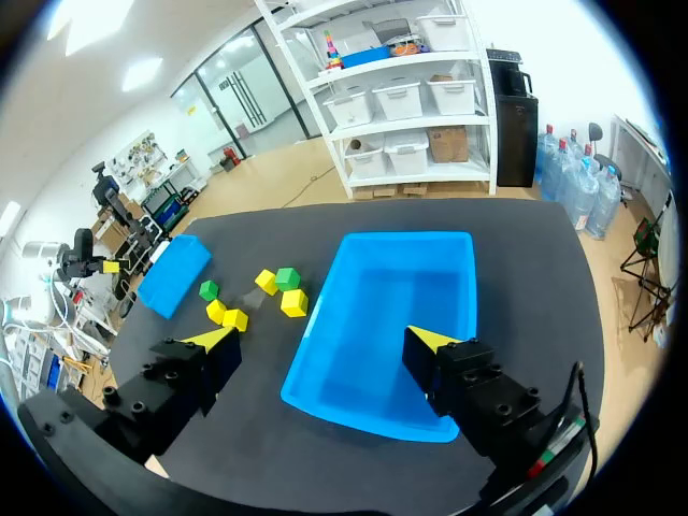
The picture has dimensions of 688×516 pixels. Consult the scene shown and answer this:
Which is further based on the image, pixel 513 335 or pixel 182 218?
pixel 182 218

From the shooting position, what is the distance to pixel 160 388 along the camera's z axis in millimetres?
43

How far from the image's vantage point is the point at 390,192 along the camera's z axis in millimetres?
1565

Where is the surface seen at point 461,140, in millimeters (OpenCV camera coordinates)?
(863, -728, 1183)

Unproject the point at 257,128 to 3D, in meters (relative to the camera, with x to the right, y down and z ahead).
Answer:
(-1.246, -2.103, 3.356)

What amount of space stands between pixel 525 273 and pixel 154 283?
86.1 centimetres

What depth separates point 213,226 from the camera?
27.59 inches

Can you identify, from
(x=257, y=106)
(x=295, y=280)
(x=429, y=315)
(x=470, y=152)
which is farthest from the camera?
(x=257, y=106)

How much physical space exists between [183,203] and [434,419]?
170.19 inches

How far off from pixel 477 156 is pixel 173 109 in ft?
17.155

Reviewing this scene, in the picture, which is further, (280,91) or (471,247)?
(280,91)

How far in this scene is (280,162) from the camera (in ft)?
9.548

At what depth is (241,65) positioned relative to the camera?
2455mm

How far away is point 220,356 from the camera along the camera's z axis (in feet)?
0.259

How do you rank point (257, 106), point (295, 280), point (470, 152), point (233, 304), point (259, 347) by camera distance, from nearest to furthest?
point (259, 347) < point (295, 280) < point (233, 304) < point (470, 152) < point (257, 106)

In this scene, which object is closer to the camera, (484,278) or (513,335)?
(513,335)

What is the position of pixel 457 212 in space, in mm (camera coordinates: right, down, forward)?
(226, -69, 357)

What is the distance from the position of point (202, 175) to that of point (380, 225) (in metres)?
4.886

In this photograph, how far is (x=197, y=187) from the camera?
144.28 inches

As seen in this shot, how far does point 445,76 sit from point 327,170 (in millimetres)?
1485

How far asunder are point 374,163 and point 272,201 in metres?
1.166

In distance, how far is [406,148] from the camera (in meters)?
1.283

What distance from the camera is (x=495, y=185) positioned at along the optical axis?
118.5 centimetres
